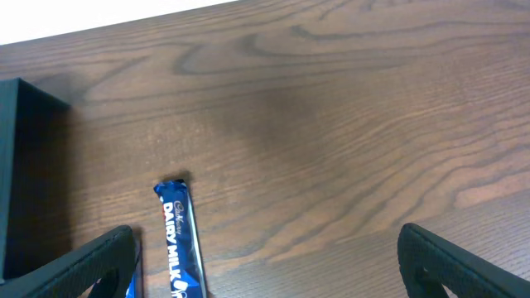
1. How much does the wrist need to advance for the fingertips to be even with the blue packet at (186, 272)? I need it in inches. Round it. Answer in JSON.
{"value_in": 4}
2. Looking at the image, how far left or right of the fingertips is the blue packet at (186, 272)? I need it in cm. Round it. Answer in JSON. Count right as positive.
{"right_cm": -7}
